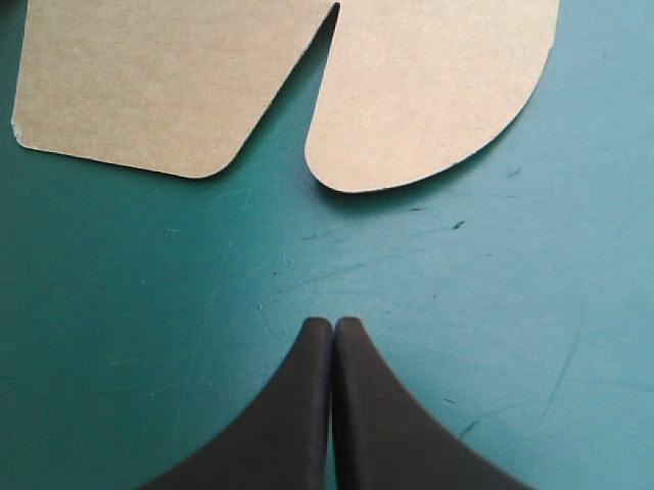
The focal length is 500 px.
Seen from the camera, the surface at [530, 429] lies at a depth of 18.3 centimetres.
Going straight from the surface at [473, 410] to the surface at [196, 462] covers 14.7 centimetres.
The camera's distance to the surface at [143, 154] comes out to 23.8 centimetres.
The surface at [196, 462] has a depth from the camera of 6.4 centimetres.
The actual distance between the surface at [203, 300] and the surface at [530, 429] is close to 13.6 centimetres.
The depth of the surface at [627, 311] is 19.1 centimetres.
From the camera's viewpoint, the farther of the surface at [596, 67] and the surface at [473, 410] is the surface at [596, 67].
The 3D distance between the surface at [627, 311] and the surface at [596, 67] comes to 10.7 centimetres.
